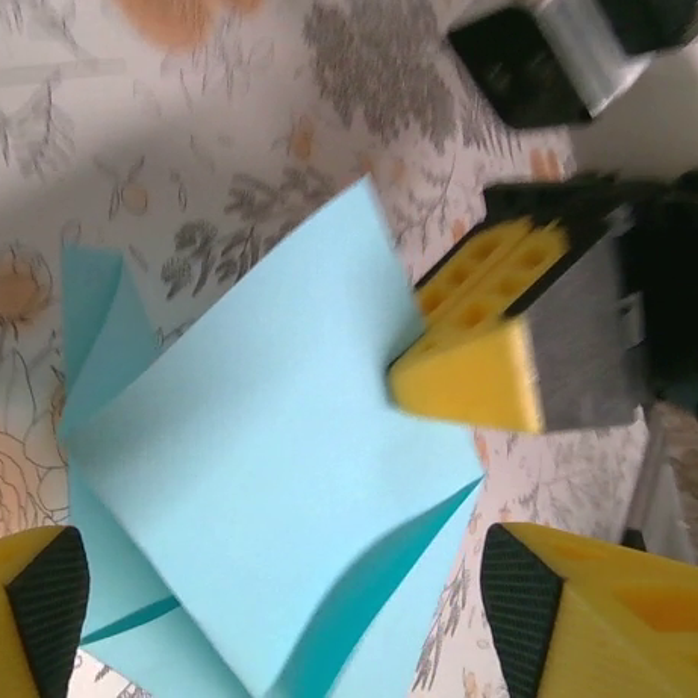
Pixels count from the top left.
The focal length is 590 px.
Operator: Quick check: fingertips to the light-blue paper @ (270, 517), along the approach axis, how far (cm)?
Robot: 4.4 centimetres
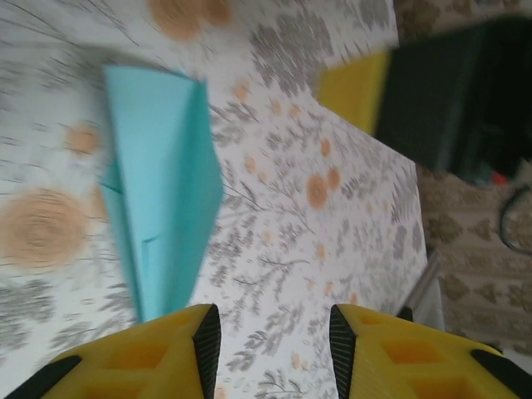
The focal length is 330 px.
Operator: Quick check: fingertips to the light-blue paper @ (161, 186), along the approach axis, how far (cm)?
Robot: 12.4 centimetres
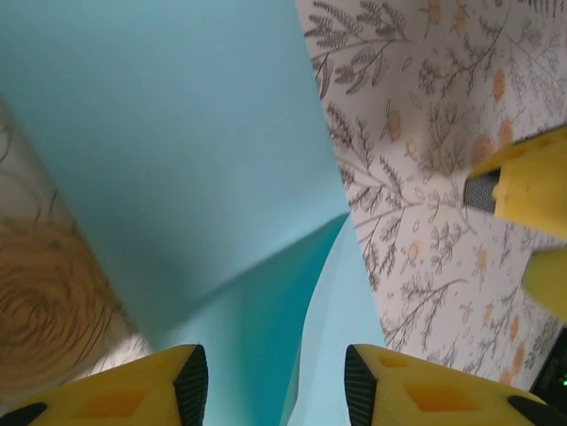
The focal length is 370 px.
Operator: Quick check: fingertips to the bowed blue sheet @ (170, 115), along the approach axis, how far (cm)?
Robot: 3.9 centimetres
